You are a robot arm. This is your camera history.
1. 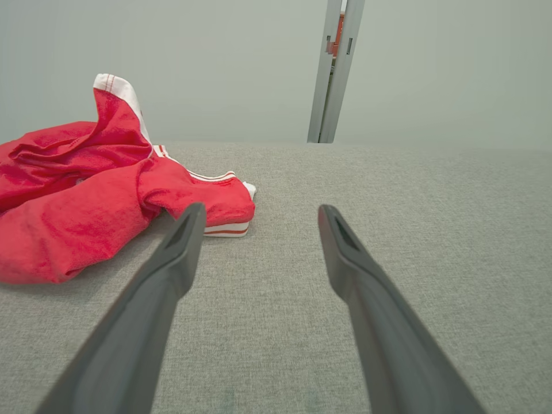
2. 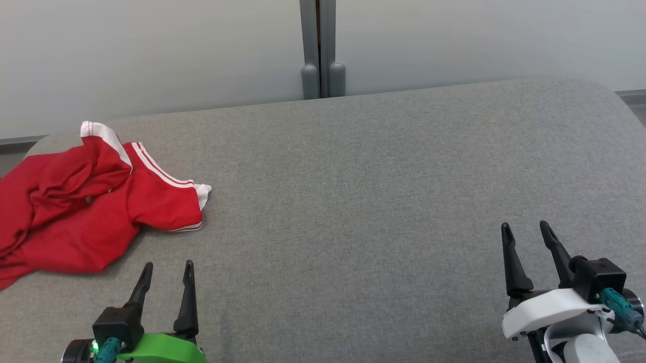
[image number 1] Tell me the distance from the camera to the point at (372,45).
66 centimeters
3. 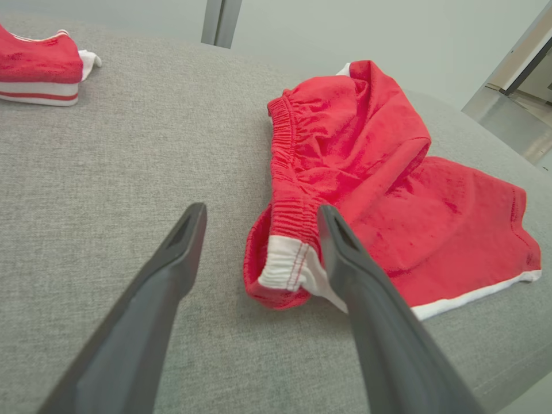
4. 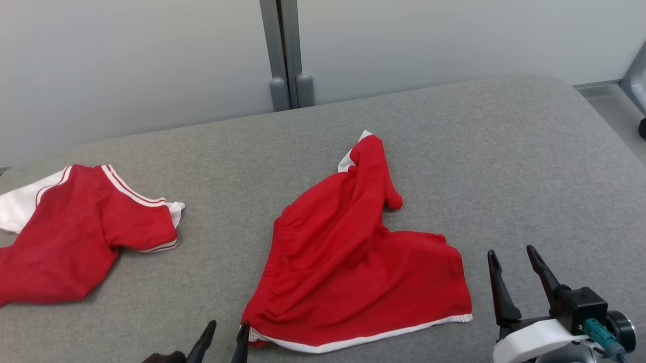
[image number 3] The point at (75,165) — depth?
16 centimeters
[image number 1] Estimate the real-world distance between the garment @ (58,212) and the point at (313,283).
21 centimeters
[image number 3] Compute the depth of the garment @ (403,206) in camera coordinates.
23 centimeters
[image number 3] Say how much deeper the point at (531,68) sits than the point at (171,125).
336 centimeters
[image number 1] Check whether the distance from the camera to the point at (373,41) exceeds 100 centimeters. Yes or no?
no
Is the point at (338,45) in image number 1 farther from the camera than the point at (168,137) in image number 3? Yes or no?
yes
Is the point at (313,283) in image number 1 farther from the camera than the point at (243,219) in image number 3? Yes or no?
yes
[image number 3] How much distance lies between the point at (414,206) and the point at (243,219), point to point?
14 centimeters
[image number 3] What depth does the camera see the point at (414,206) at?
24 centimeters
